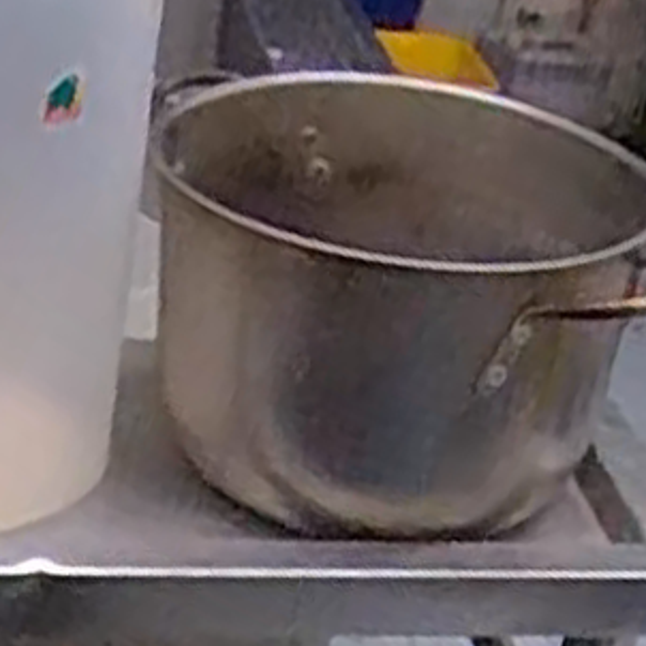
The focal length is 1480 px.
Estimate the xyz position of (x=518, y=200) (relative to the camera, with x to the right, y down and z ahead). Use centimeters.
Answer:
(11.2, -6.9, 85.4)

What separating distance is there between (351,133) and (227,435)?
23.6 centimetres

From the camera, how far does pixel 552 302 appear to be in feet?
2.115

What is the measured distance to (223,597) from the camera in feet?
2.220

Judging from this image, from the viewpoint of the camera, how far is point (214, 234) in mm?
699

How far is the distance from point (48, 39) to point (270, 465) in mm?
243

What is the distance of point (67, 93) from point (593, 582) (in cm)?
33.0

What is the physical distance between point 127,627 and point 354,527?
11.9 cm

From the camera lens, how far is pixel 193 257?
0.723 meters

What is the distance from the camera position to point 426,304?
0.661 m

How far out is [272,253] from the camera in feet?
2.223

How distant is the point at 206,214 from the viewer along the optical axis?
0.689 metres

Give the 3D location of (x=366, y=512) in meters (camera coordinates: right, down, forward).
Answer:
(0.021, 0.092, 0.716)

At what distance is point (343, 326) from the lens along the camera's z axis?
704mm

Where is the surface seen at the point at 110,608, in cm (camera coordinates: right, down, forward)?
(-9.8, 13.1, 67.2)

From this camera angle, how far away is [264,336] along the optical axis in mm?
727

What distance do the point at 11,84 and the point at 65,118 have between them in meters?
0.028

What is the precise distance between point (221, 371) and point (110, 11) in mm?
206
